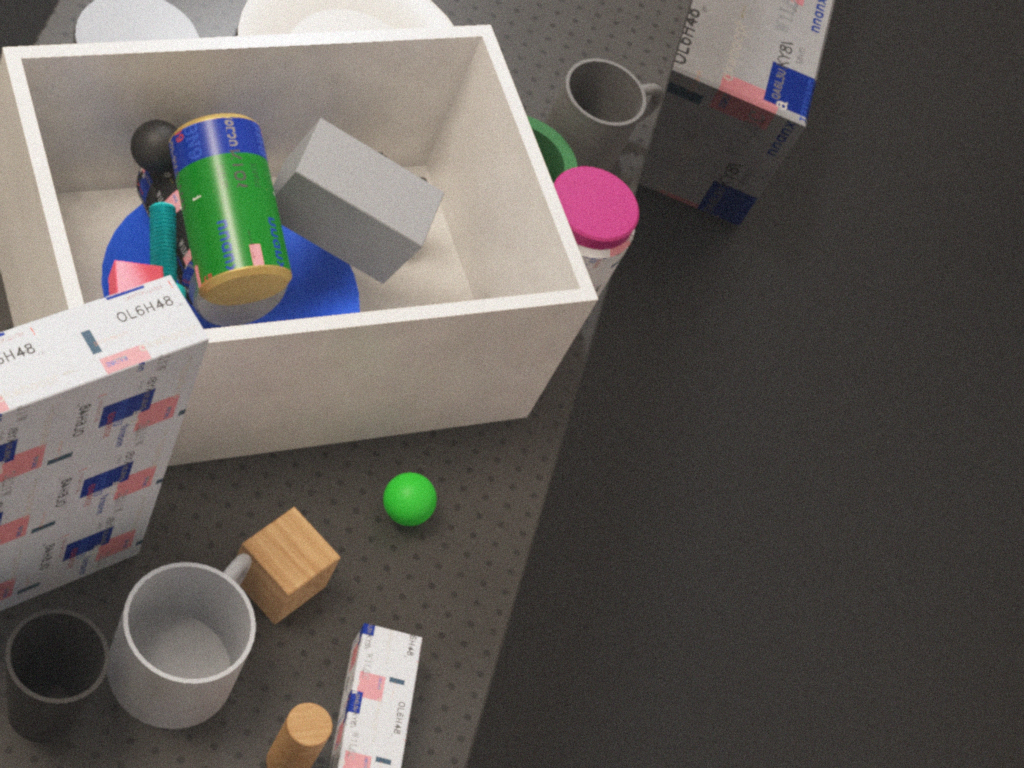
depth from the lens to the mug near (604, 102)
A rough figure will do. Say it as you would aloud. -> One hundred seventy-six centimetres.
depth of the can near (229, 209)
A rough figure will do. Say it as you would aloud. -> One hundred thirty-eight centimetres.
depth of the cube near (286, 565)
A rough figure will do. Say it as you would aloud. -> One hundred forty-one centimetres.
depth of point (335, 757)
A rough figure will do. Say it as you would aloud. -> One hundred thirty-eight centimetres.
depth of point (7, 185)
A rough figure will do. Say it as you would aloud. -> One hundred forty-six centimetres.
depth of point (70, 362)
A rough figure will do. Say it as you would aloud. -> One hundred sixteen centimetres.
